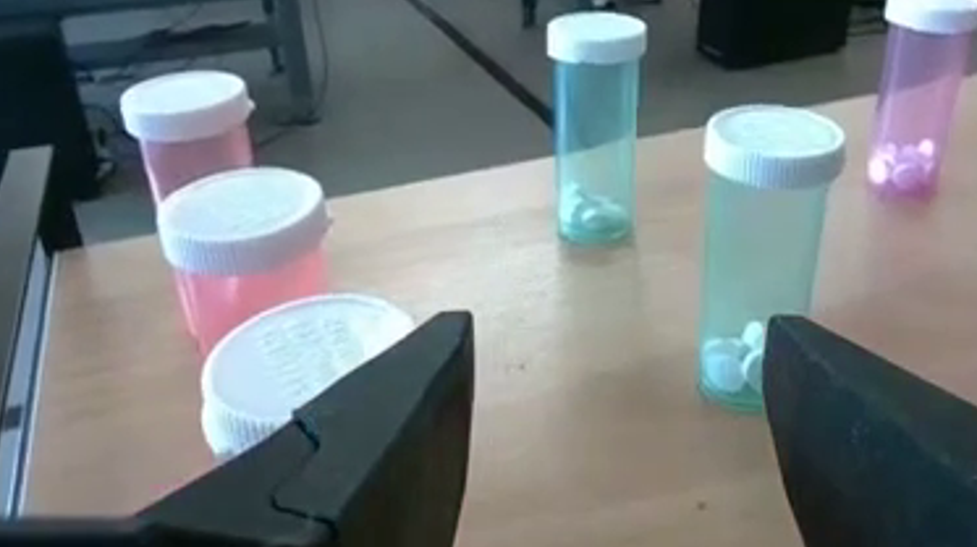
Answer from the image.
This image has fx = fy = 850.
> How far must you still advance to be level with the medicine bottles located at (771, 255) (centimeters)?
Approx. 5.8 centimeters
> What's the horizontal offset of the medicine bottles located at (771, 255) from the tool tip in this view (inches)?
1.2 inches right
